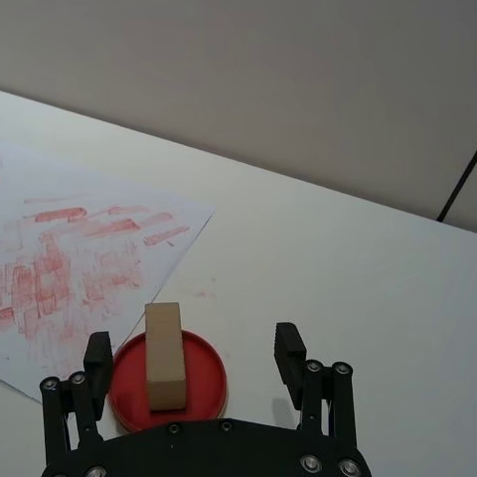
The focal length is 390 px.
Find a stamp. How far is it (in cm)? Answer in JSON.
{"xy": [165, 357], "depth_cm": 19.1}
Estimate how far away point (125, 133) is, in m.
0.433
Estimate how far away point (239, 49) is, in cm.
35.2
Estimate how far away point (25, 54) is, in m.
0.465
